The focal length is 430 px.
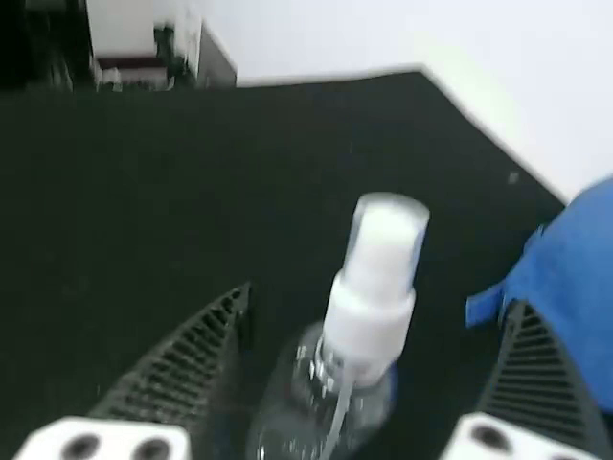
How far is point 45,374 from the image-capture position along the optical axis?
0.673 ft

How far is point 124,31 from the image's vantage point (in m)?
1.601

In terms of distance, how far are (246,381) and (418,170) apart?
23.1 cm

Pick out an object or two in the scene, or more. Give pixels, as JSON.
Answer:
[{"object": "clear bottle", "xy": [329, 408]}]

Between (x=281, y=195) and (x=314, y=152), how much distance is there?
0.060 meters

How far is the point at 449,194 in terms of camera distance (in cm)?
35.5

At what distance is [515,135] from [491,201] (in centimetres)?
12.5

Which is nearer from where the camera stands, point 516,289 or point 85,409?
point 85,409

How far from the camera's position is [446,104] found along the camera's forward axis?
446 mm

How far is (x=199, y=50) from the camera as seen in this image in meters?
1.384

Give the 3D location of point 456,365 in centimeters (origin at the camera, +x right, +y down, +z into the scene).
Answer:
(8.9, 8.0, 24.9)

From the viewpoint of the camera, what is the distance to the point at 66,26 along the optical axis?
4.988 ft

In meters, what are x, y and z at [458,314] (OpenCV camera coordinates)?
(0.099, 0.056, 0.274)

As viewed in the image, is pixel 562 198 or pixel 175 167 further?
pixel 562 198

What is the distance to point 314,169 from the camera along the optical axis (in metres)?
0.338

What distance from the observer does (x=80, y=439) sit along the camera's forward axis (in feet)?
0.239

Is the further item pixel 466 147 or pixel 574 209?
pixel 466 147

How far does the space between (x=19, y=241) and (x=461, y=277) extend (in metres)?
0.274
